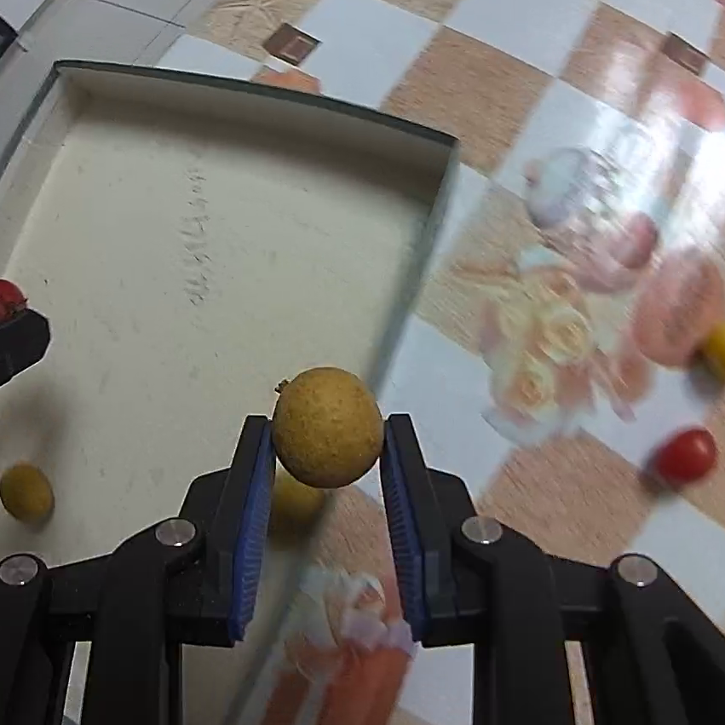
Q: Tell me the distance from the viewpoint to the brown fruit at (325,421). (in m) Round it. Just the number.
A: 0.11
